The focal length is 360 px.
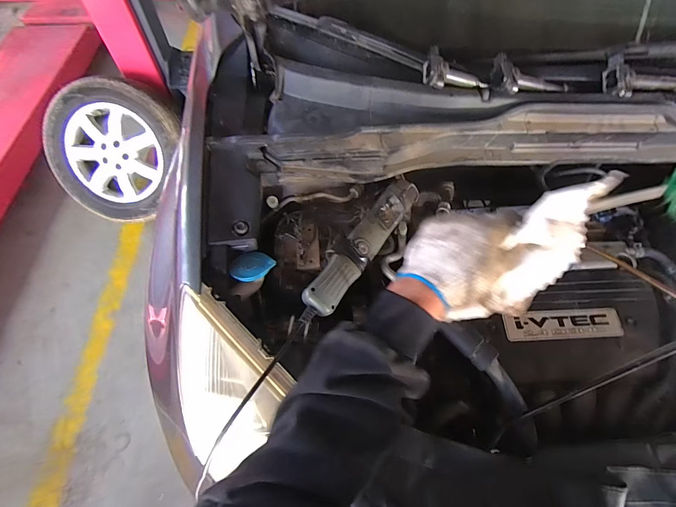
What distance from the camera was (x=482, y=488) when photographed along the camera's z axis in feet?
1.45

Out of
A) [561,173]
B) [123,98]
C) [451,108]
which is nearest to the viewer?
[451,108]

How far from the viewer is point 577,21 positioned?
2.283 feet

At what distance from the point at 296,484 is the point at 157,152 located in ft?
6.72

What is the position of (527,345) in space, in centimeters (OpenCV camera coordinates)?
(33.9, 16.4, 61.8)

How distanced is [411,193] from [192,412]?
20.02 inches

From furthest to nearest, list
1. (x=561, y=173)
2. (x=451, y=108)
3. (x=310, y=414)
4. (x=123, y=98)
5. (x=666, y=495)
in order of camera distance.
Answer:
(x=123, y=98) > (x=561, y=173) > (x=451, y=108) > (x=666, y=495) > (x=310, y=414)

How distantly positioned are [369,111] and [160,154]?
1.68 m

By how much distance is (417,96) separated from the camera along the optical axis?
0.63 metres

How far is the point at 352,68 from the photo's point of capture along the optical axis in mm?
685

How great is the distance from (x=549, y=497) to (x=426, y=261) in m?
0.34

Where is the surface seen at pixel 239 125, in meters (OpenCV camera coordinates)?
(-0.183, -0.239, 0.676)

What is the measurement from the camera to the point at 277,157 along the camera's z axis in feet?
2.11

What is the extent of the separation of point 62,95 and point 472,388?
219.7 centimetres

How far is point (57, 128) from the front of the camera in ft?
6.18

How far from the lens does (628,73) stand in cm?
58.6

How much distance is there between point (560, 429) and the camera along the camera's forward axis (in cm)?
64.0

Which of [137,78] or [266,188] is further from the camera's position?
[137,78]

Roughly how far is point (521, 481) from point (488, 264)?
0.978 ft

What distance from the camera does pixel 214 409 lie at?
21.91 inches

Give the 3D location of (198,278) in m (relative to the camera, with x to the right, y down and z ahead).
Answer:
(-0.205, 0.037, 0.536)

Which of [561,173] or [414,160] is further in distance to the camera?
[561,173]

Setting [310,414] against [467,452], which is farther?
[467,452]
